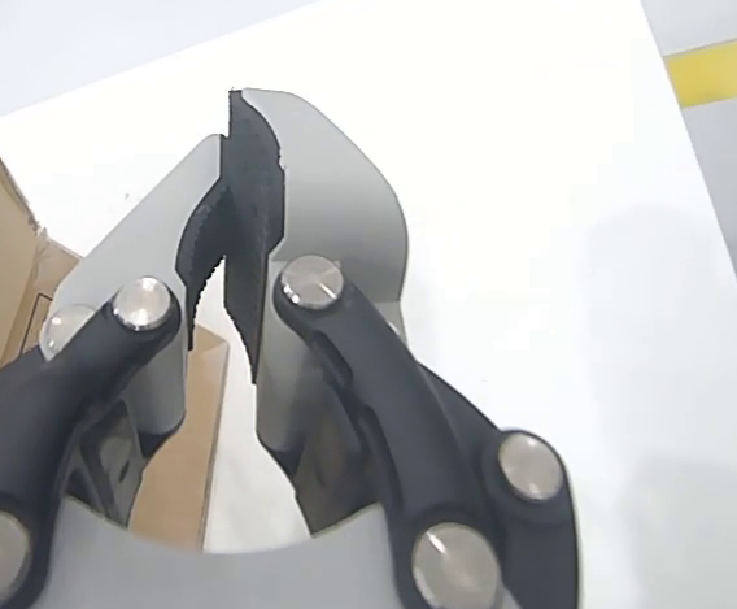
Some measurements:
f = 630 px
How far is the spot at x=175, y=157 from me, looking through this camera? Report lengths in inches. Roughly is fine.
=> Approximately 18 inches
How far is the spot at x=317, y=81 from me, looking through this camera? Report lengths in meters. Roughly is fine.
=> Approximately 0.43 meters
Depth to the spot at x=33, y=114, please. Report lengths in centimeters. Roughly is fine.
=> Approximately 58 centimeters
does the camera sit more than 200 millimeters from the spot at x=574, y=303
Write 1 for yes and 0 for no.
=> 1
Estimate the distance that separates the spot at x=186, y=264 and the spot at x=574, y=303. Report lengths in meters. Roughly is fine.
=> Approximately 0.26 meters
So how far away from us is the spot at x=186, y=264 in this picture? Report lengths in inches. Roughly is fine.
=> Approximately 4 inches
